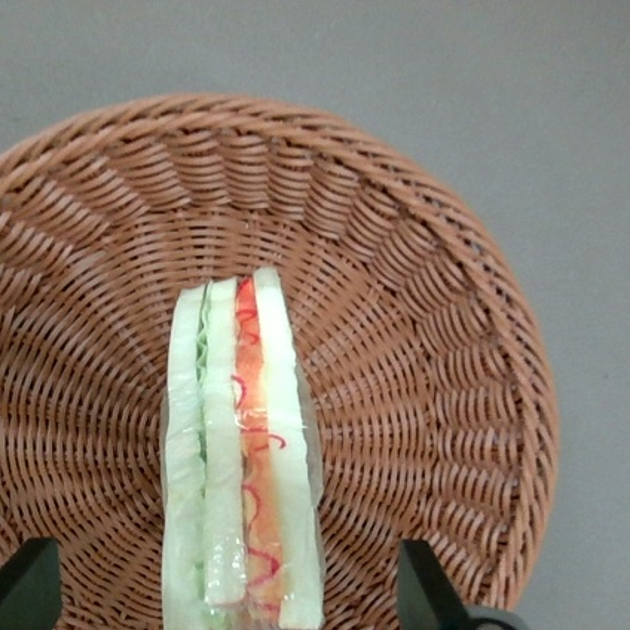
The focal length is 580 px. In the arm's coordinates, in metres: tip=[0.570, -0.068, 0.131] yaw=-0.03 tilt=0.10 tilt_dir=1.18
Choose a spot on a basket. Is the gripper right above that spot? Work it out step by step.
Basket: at (9, 385)
Where the gripper would land: (234, 531)
Gap right in the picture ≈ -0.109 m
Gap up in the picture ≈ 0.036 m
Picture right, in the arm's axes = (cos(yaw), sin(yaw)) = (cos(-0.03), sin(-0.03)) = (1.000, -0.030)
Picture up, in the arm's axes = (-sin(yaw), cos(yaw)) = (0.030, 1.000)
Move = gap right × picture right + gap up × picture up = -0.109 × (1.000, -0.030) + 0.036 × (0.030, 1.000) = (-0.108, 0.039) m
Goal = tip + move = (0.570, -0.068) + (-0.108, 0.039) = (0.462, -0.029) m
Distance to move = √((-0.108)² + 0.039²) = 0.115 m
Lined up (within 0.02 m)? 0.115 ≥ 0.02, so no
